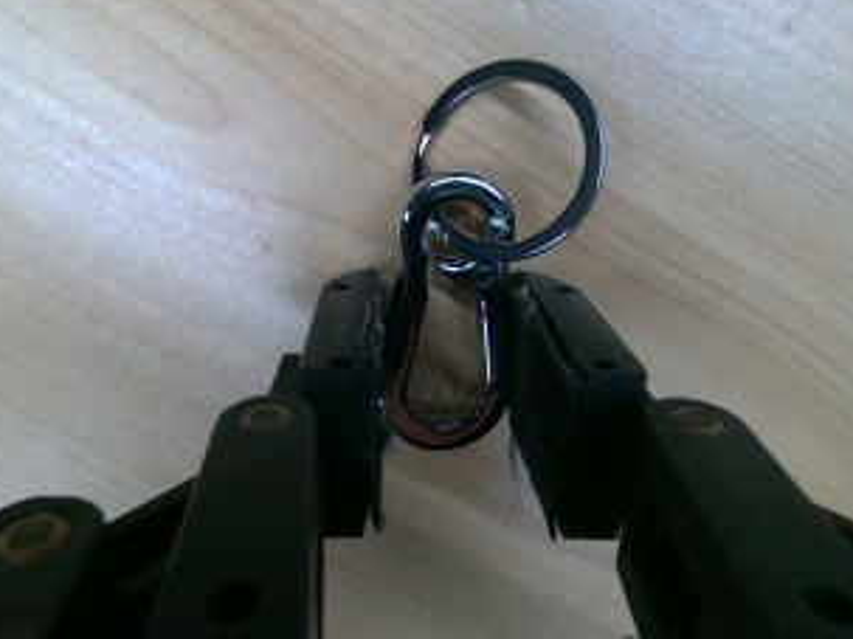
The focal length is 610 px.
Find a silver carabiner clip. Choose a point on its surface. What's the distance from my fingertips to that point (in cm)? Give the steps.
Where the fingertips would meet: pixel (444, 336), depth ≈ 11.2 cm
Silver carabiner clip: pixel (451, 429), depth ≈ 9.5 cm
Ahead = object depth - fingertip depth = 9.5 - 11.2 = -1.7 cm
Right of the fingertips ≈ 0.0 cm
Down from the fingertips ≈ 1.3 cm
Straight-line distance = sqrt(ahead^2 + right^2 + down^2) = sqrt((-1.7)^2 + 0.0^2 + 1.3^2) = 2.1 cm
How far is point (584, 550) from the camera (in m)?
0.122
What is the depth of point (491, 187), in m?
0.094
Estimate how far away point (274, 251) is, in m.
0.106
